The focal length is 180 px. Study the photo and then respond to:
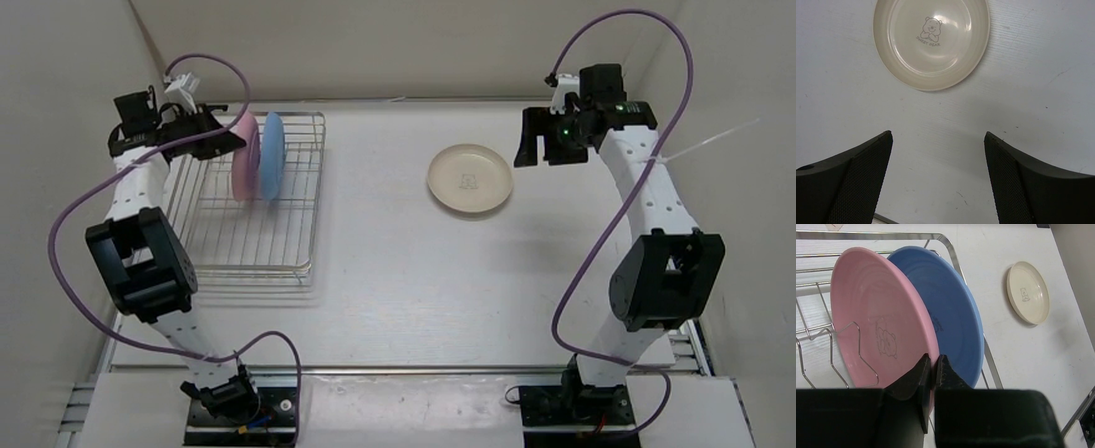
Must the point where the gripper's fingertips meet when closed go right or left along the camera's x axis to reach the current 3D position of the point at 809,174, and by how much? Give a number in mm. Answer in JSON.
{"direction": "left", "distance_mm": 41}

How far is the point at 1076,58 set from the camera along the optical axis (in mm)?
272

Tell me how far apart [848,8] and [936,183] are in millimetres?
387

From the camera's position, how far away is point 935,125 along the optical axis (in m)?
0.355

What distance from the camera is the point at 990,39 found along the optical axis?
0.295 meters

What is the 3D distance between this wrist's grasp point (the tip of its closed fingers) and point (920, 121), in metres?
0.215

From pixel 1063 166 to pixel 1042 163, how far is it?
28.8cm

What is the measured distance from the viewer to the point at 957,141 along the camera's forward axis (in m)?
0.352

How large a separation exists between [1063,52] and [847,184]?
0.321 metres

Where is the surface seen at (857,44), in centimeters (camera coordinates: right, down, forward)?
(-17.3, -13.7, 35.5)

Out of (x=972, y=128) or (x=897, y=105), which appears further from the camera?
(x=897, y=105)

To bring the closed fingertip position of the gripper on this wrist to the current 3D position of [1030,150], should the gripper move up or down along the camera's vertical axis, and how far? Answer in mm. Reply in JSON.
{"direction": "down", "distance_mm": 47}

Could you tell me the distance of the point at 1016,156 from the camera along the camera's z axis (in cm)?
9.2

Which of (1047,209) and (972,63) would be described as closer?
(1047,209)

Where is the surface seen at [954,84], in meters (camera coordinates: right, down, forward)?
(0.015, -0.051, 0.307)

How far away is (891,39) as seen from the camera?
33.4cm

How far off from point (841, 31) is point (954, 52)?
0.233m

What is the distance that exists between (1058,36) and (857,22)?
34.8cm

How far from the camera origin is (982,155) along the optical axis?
0.346 m

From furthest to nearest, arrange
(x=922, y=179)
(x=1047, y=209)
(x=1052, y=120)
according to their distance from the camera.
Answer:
(x=922, y=179), (x=1052, y=120), (x=1047, y=209)

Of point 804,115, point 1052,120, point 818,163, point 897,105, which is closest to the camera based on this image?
point 818,163

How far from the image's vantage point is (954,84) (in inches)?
12.08

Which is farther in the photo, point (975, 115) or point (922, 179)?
point (922, 179)

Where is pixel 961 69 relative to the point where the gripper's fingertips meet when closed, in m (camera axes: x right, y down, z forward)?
(0.034, -0.094, 0.165)

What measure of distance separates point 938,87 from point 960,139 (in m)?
0.107

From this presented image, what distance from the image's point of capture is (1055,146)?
30.9 cm

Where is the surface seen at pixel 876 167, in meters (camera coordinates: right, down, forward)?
(-0.043, 0.033, 0.114)
